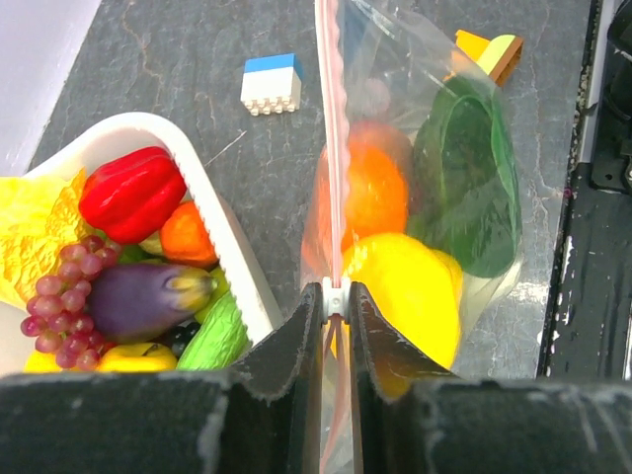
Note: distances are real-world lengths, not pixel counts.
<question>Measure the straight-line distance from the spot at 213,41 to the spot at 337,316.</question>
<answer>Roughly 22.6 inches</answer>
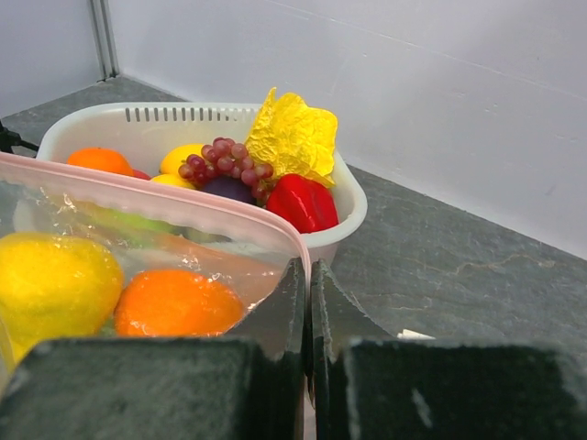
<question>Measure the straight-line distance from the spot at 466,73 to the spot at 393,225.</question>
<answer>Roughly 10.4 inches</answer>
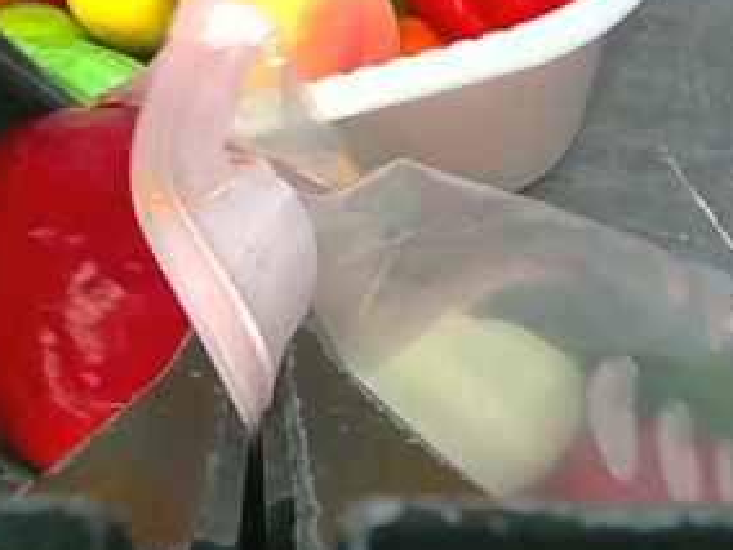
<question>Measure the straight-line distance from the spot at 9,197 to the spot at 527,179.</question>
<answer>Roughly 14.0 inches</answer>
